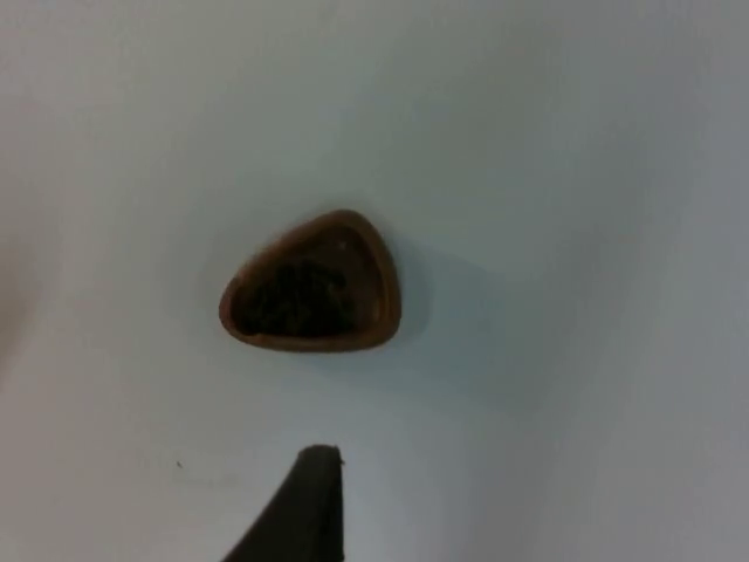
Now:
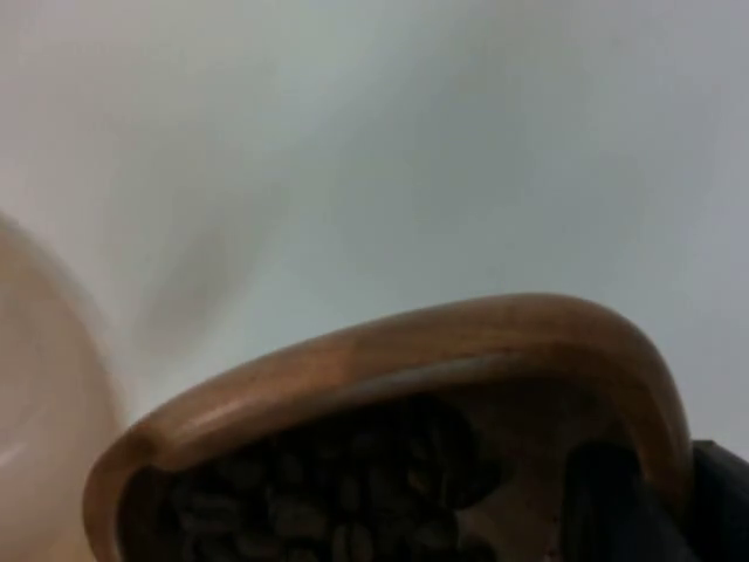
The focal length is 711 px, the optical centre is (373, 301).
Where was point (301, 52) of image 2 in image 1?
[47, 91]
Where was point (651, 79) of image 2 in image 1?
[352, 34]
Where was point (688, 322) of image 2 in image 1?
[442, 228]
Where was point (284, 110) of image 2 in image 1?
[44, 142]
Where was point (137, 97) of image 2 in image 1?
out of view
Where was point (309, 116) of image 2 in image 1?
[66, 141]
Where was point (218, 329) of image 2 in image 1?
[28, 343]
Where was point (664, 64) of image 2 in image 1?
[360, 20]
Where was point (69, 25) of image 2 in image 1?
out of view
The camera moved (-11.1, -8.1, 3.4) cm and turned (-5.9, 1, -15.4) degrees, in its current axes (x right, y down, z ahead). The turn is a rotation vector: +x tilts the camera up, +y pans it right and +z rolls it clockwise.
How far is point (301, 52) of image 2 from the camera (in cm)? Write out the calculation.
Same point in image 1: (47, 91)
Lens distortion: small
With the camera's turn undone = (47, 91) rotated by (5.9, -1, 15.4) degrees = (99, -79)
Parallax in x = 99 - 301 = -202 px
Pixels from centre = 99 - 373 = -274 px
Depth = (focal length * move right - pixels from centre * move ahead) / parallax = (711 * (-11.1) - (-274) * 3.4) / (-202) = (-7892.1 - (-931.6)) / (-202) = -6960.5 / (-202) = 34.5 cm
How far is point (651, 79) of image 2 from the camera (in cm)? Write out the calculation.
Same point in image 1: (352, 34)
Lens distortion: small
With the camera's turn undone = (352, 34) rotated by (5.9, -1, 15.4) degrees = (424, -50)
Parallax in x = 424 - 651 = -227 px
Pixels from centre = 424 - 373 = 51 px
Depth = (focal length * move right - pixels from centre * move ahead) / parallax = (711 * (-11.1) - 51 * 3.4) / (-227) = (-7892.1 - 173.4) / (-227) = -8065.5 / (-227) = 35.5 cm
